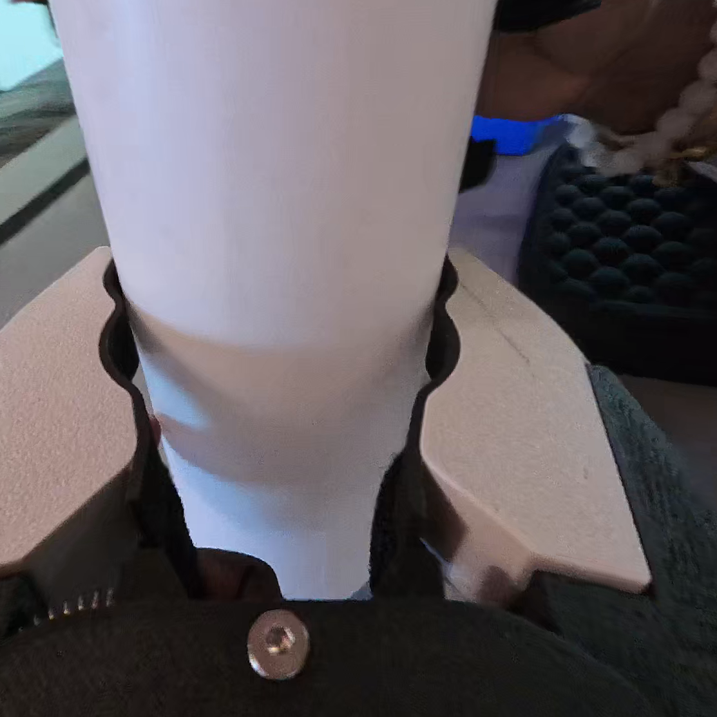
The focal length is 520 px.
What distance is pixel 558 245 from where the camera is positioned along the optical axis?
262mm

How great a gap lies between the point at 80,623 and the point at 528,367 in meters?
0.073

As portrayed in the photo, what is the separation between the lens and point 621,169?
211 millimetres

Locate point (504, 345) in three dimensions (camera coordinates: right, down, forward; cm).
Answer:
(2.5, -0.3, 9.7)

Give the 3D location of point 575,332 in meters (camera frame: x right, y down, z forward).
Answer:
(0.089, -0.014, 0.236)

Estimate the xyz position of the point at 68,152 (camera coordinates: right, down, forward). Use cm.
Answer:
(-35.9, -25.6, 57.0)

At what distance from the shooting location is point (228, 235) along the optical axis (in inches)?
2.91

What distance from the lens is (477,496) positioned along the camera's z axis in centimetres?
7.3

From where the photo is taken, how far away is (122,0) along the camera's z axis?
0.054 metres

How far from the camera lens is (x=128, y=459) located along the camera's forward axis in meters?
0.070

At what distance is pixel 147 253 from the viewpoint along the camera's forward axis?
81 mm

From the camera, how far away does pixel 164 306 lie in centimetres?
8.8

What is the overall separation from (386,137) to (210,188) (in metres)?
0.026

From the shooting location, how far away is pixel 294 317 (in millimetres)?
85
